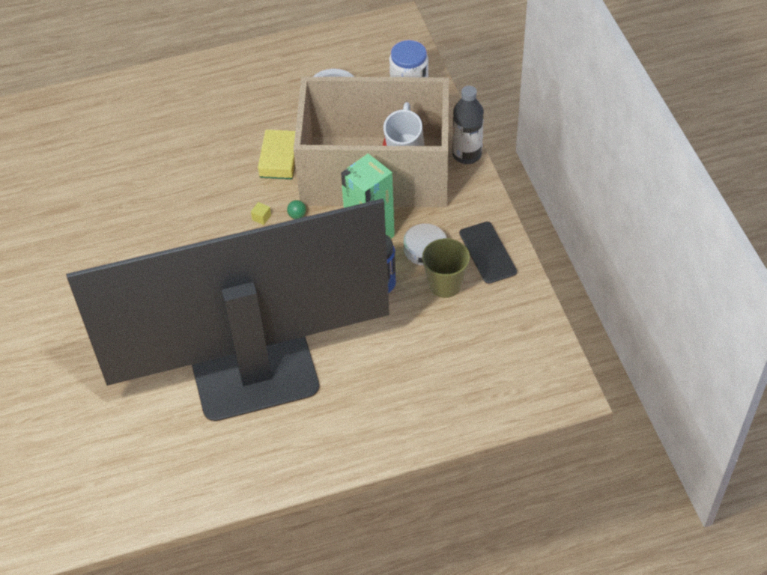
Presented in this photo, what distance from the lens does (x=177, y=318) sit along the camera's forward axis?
89.22 inches

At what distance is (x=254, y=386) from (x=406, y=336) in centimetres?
30.4

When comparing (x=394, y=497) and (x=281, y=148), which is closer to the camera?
(x=281, y=148)

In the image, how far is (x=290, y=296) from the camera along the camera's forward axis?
90.82 inches

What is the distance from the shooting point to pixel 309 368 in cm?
245.8

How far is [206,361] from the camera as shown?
2.473 meters

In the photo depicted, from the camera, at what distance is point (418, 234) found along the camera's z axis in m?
2.607

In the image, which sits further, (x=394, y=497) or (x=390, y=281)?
(x=394, y=497)

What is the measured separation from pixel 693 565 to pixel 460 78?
5.180 ft

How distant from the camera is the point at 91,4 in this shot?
13.208 ft

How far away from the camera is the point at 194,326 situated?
229.8 cm

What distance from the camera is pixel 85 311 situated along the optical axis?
2181mm

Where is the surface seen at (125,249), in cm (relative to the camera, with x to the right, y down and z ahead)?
(-51.8, -7.6, 265.1)

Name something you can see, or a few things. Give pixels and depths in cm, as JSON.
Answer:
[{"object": "sponge", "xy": [277, 155], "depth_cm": 274.4}, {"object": "can", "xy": [420, 240], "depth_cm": 259.8}]

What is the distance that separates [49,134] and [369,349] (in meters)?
0.897

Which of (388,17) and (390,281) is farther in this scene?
(388,17)

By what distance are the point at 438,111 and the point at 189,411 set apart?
2.689 ft

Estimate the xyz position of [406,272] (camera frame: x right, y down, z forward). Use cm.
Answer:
(4.5, -3.0, 259.7)
